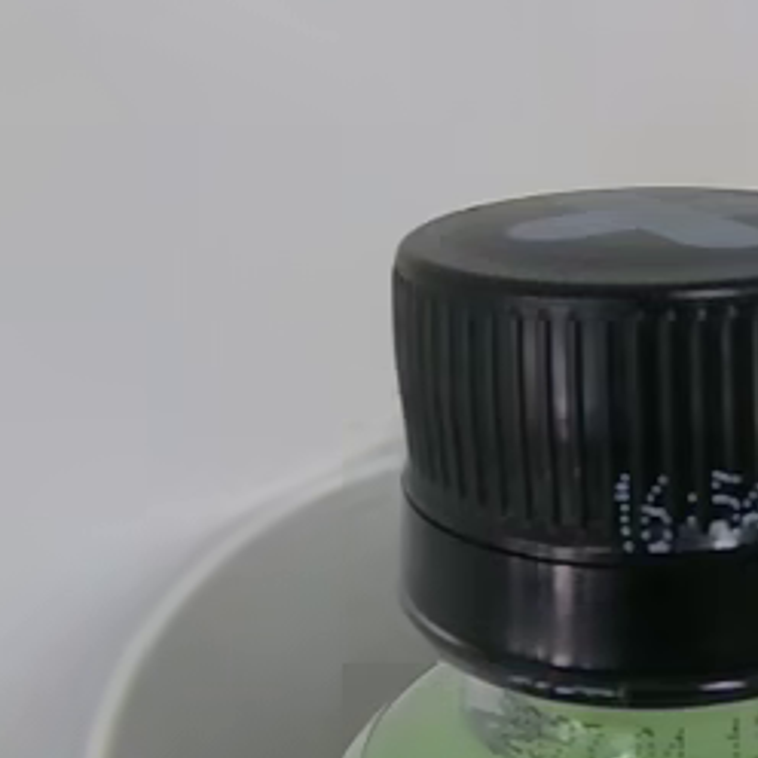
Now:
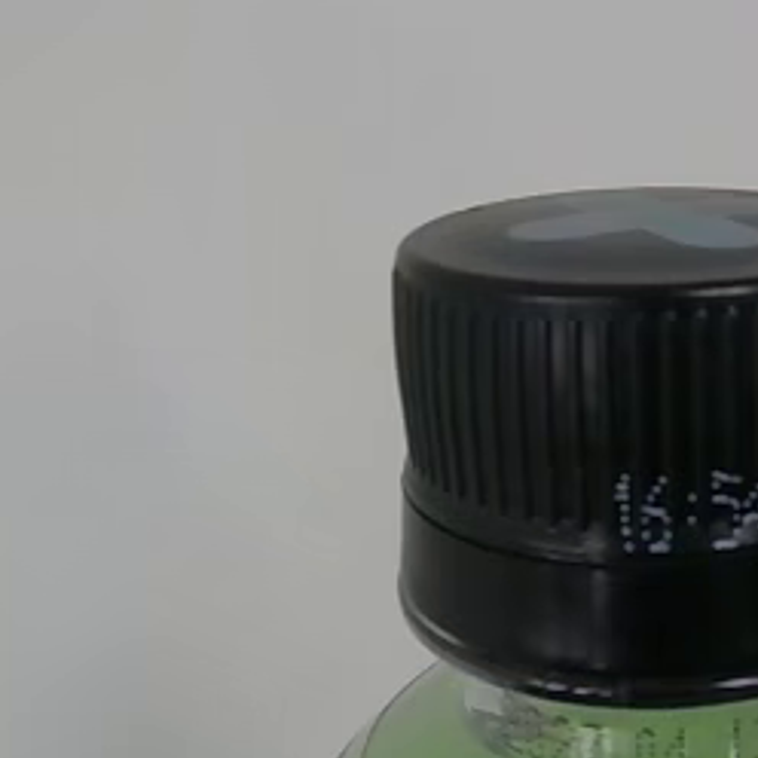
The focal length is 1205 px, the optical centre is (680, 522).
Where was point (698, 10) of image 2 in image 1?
out of view
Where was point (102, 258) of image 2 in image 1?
out of view
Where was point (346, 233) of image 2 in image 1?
out of view
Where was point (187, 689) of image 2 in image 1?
out of view
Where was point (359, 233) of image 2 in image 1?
out of view
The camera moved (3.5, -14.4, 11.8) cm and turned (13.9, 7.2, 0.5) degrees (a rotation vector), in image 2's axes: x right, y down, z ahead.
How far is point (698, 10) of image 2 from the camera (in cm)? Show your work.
Same point in image 1: out of view, so can't triangulate
Depth ≈ 24.9 cm
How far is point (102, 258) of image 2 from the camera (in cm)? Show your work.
Same point in image 1: out of view, so can't triangulate
Depth ≈ 20.1 cm
